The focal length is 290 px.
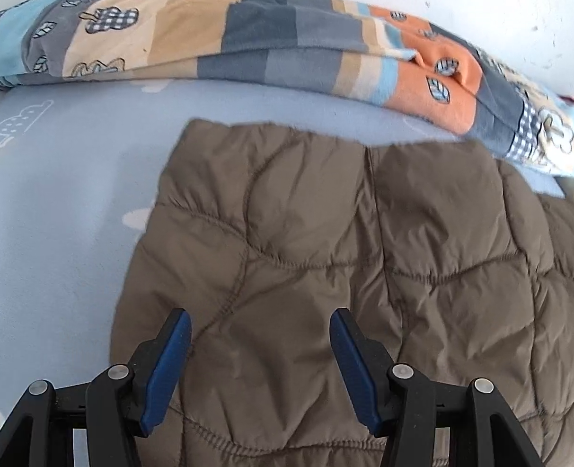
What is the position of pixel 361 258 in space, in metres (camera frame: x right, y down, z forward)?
(0.039, 0.013, 0.149)

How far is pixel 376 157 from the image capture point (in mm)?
181

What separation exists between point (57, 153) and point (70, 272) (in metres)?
0.20

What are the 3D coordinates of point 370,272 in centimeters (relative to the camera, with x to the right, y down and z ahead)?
(4.3, 2.0, 14.6)

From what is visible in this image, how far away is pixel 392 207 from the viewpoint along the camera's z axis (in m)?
0.16

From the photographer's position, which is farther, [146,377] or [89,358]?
[89,358]

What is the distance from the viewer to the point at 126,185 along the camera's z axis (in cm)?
27.9

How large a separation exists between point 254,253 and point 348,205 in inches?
2.35

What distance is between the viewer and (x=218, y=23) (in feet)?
1.21

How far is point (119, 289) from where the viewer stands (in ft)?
0.70

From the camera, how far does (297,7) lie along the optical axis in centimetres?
39.5

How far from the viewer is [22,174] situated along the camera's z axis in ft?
0.86

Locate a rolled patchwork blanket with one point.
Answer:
(243, 40)

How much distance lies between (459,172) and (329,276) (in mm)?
112

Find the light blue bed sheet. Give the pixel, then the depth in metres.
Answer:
(26, 230), 0.221 metres

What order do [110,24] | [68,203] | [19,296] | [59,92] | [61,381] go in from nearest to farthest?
1. [61,381]
2. [19,296]
3. [68,203]
4. [110,24]
5. [59,92]

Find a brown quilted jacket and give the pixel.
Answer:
(357,264)

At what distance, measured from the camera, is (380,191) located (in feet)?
0.56

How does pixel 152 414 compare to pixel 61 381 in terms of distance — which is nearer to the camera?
pixel 152 414
